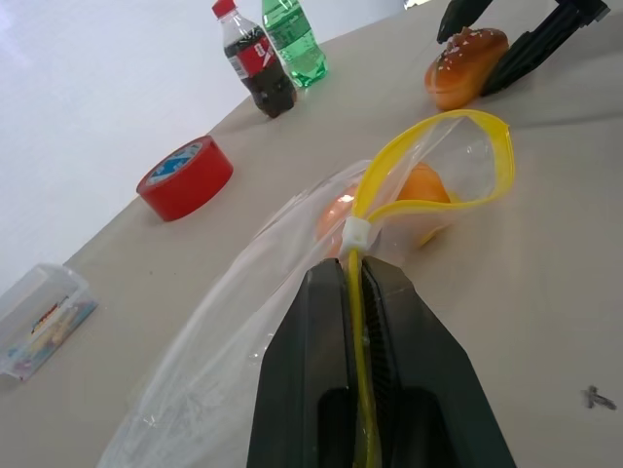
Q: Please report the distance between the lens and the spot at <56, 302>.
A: The scene depth at the spot at <56, 302> is 39.5 centimeters.
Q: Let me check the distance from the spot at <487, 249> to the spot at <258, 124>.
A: The vector from the spot at <487, 249> to the spot at <258, 124> has a length of 43.9 centimeters.
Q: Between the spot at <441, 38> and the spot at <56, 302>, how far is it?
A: A string stretched from the spot at <56, 302> to the spot at <441, 38> would measure 44.7 centimeters.
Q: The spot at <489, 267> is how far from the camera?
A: From the lens, the spot at <489, 267> is about 17.3 centimeters away.
